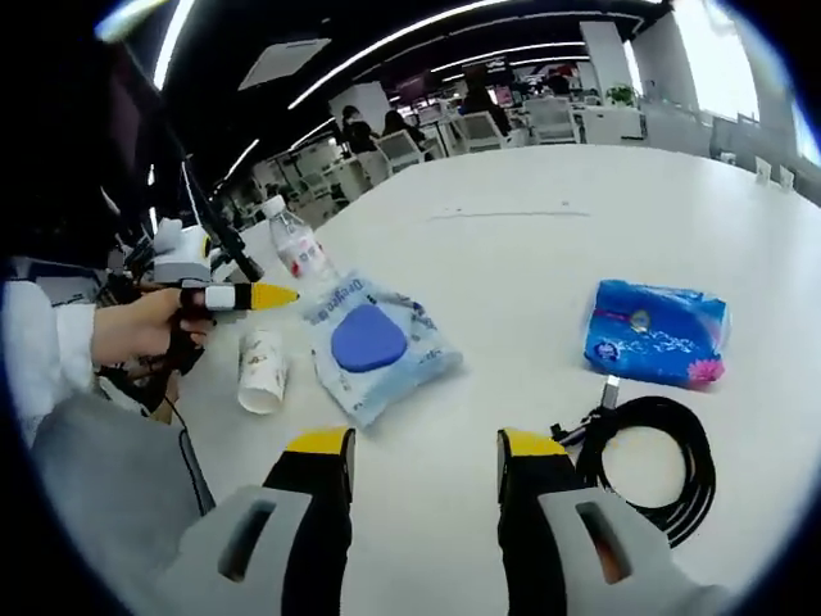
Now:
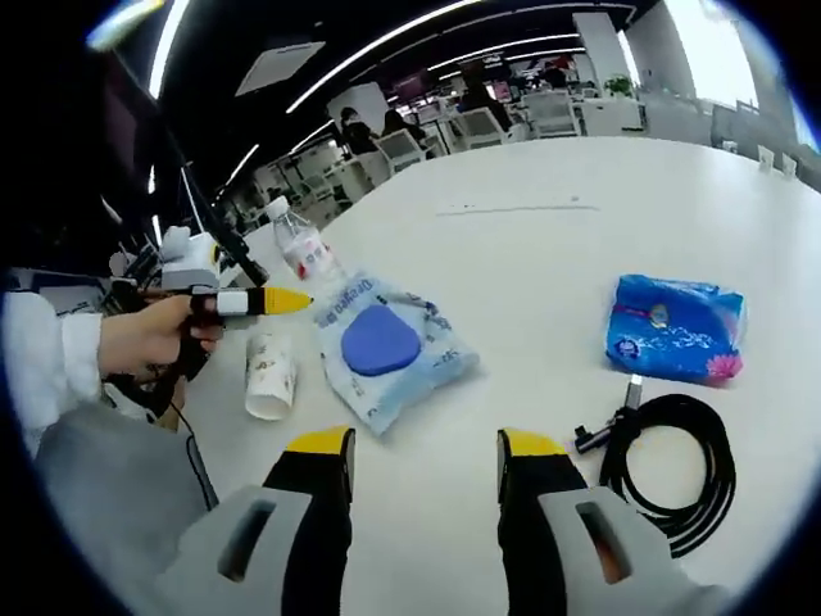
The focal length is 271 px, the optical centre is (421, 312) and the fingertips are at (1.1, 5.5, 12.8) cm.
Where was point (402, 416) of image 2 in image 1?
[387, 411]
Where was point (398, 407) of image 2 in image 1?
[384, 402]
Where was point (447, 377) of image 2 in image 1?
[430, 374]
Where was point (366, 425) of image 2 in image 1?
[353, 419]
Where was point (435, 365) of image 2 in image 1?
[419, 362]
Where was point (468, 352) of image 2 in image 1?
[451, 351]
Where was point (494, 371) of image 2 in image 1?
[476, 369]
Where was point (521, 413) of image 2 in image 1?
[502, 412]
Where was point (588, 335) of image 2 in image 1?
[568, 338]
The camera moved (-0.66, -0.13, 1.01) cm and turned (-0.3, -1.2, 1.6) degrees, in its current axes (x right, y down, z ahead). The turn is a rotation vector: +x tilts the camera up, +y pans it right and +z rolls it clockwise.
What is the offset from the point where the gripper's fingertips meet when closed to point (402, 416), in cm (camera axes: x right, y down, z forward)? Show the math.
Same point in image 1: (387, 411)
Lens distortion: small
Corrected for the turn = (387, 411) rotated by (0.3, 1.2, -1.6) degrees = (396, 410)
Shift in x = 396 - 402 = -6 px, too small to triangulate
Depth ~ 20.8 cm
Right of the camera ~ -1.6 cm
Down from the camera ~ 8.5 cm
From the fingertips = (right, down, depth) - fingertips = (-1.6, 8.5, 20.8) - (1.1, 5.5, 12.8) = (-2.7, 3.0, 8.0) cm
If I closed now, would that point be between the fingertips? no
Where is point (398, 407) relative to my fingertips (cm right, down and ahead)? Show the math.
Same point in image 1: (384, 402)
Lens distortion: small
Corrected for the turn = (384, 402) rotated by (0.3, 1.2, -1.6) degrees = (392, 401)
Shift in x = 392 - 398 = -6 px, too small to triangulate
Depth ~ 19.1 cm
Right of the camera ~ -1.7 cm
Down from the camera ~ 7.0 cm
From the fingertips = (right, down, depth) - fingertips = (-1.7, 7.0, 19.1) - (1.1, 5.5, 12.8) = (-2.8, 1.5, 6.3) cm
If I closed now, would that point be between the fingertips? no
